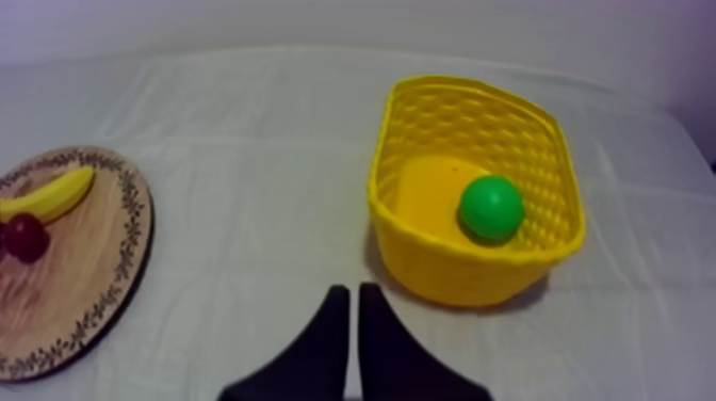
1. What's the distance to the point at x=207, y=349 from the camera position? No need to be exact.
around 12 inches
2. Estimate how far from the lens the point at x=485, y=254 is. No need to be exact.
around 11 inches
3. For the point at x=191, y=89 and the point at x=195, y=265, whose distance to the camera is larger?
the point at x=191, y=89
